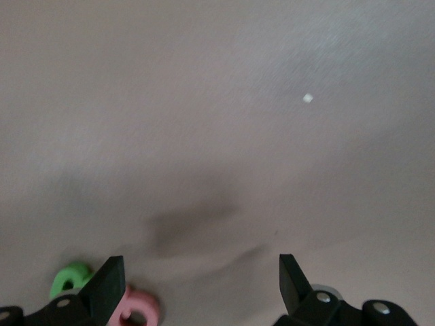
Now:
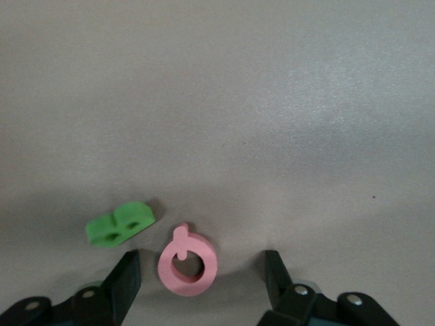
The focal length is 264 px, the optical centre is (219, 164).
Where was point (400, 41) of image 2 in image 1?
[270, 95]
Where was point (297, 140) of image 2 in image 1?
[199, 200]
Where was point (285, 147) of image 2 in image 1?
[191, 209]
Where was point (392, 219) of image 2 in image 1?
[294, 248]
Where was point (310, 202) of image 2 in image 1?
[223, 248]
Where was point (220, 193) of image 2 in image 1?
[146, 256]
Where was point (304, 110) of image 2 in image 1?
[199, 174]
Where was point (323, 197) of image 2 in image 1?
[232, 242]
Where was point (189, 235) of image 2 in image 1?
[130, 295]
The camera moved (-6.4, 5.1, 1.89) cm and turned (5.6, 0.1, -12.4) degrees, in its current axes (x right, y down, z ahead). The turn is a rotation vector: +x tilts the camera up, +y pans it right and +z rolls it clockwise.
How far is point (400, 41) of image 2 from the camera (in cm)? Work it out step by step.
Match in image 1: (270, 95)
Lens distortion: small
Corrected for the turn = (270, 95) rotated by (-5.6, -0.1, 12.4) degrees = (279, 134)
Parallax in x = 279 - 400 = -121 px
Pixels from centre = 279 - 219 = 60 px
Depth = (focal length * move right - pixels from centre * move ahead) / parallax = (264 * (-6.4) - 60 * 1.89) / (-121) = (-1689.6 - 113.4) / (-121) = -1803 / (-121) = 14.9 cm
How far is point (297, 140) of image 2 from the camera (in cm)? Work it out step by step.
Match in image 1: (199, 200)
Lens distortion: small
Corrected for the turn = (199, 200) rotated by (-5.6, -0.1, 12.4) degrees = (188, 221)
Parallax in x = 188 - 297 = -109 px
Pixels from centre = 188 - 219 = -31 px
Depth = (focal length * move right - pixels from centre * move ahead) / parallax = (264 * (-6.4) - (-31) * 1.89) / (-109) = (-1689.6 - (-58.59)) / (-109) = -1631.01 / (-109) = 15.0 cm
